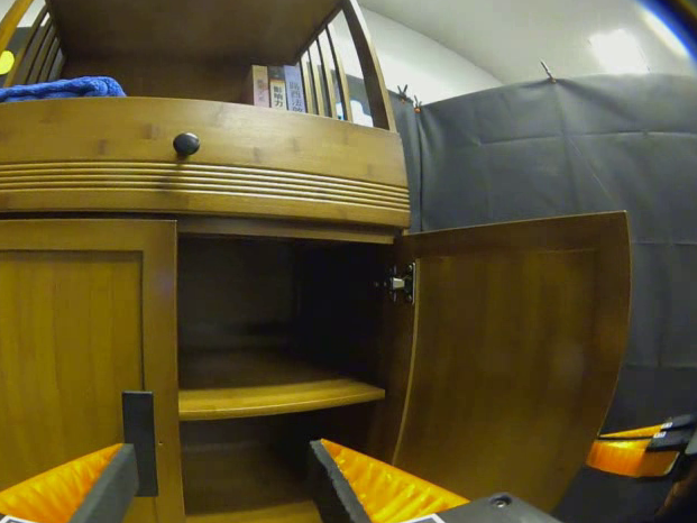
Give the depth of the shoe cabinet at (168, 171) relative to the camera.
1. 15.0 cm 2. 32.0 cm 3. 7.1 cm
2
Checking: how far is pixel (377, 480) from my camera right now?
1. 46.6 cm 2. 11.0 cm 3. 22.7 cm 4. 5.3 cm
2
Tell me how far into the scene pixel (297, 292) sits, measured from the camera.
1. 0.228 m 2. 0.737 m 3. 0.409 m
2
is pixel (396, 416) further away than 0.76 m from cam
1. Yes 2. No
2
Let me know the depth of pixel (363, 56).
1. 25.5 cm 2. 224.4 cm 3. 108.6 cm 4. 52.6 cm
4
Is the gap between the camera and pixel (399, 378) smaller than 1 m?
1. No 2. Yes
2
